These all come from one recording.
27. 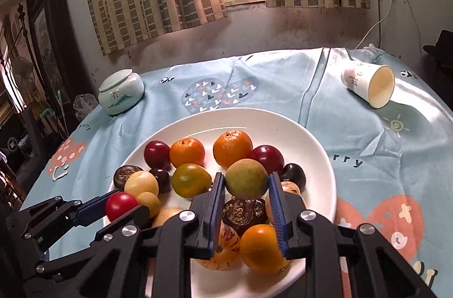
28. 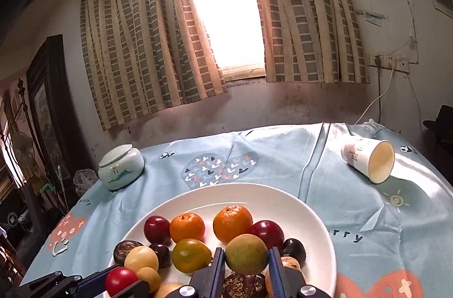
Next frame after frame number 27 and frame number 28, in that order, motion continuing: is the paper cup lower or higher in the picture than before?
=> lower
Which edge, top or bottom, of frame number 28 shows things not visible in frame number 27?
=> top
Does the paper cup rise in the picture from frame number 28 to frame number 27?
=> yes
